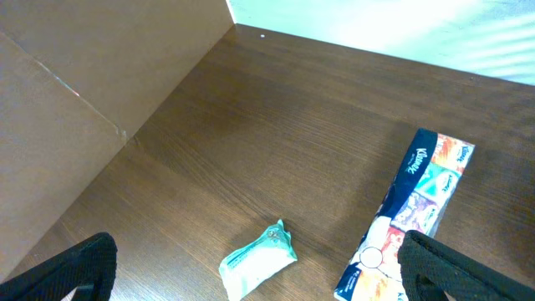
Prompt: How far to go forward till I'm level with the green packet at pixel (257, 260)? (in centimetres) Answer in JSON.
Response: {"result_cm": 19.7}

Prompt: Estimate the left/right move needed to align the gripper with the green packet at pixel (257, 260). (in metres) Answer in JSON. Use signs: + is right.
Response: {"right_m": -0.015}

